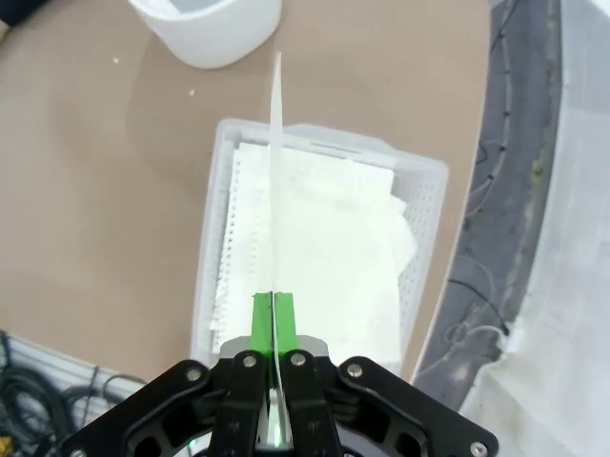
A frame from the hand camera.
Measured from the camera, the white bin near [211, 32] is 23.8 centimeters away.
In the real scene, the white perforated tray near [216, 229] and the white bin near [211, 32] are separated by 17.8 centimeters, point to point.
The point at [212, 181] has a depth from the camera of 28.6 centimeters.
Along the camera's viewing axis, the point at [95, 316] is 36.7 centimeters out.
Measured from the camera, the farther of the white perforated tray near [216, 229] and the point at [570, 396] is the point at [570, 396].
Measured from the camera, the closer of the point at [461, 356] and the point at [87, 36] is the point at [87, 36].
